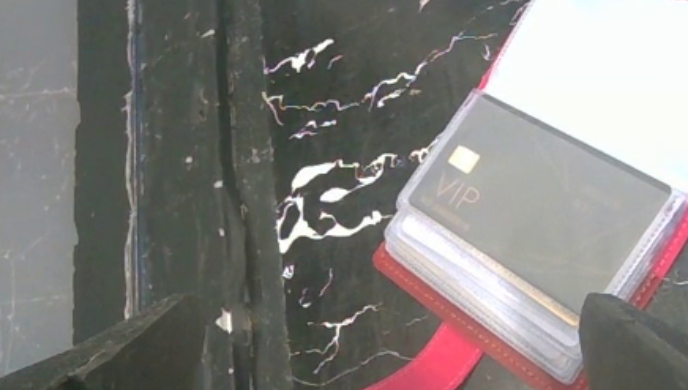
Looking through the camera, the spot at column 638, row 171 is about 22.9 centimeters away.
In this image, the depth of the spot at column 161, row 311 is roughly 13.1 centimeters.
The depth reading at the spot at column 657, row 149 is 23.0 centimeters.
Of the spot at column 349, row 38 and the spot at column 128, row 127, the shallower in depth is the spot at column 349, row 38.
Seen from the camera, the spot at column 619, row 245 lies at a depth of 22.4 centimeters.
